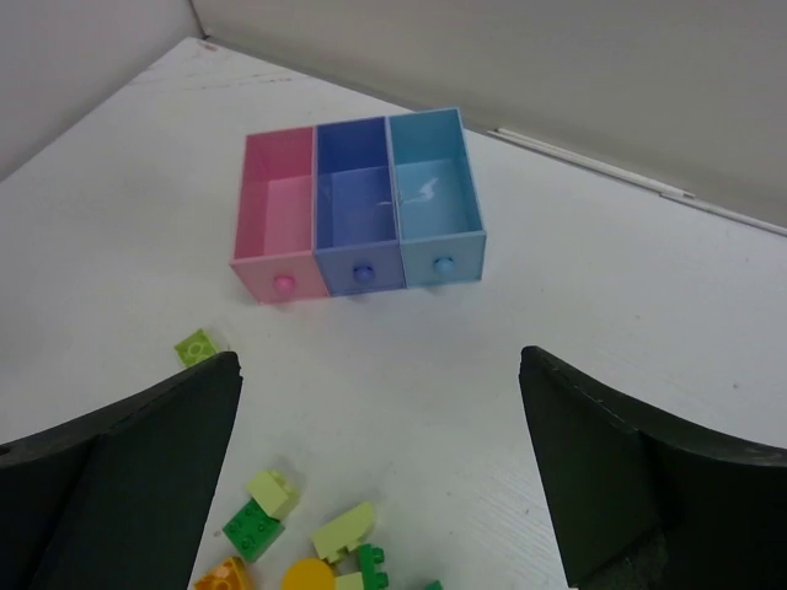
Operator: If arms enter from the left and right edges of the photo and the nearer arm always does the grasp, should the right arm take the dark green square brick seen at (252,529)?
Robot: No
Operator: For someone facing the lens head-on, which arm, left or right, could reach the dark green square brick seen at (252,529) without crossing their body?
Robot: Right
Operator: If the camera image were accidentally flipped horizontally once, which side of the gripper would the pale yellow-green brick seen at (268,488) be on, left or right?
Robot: Right
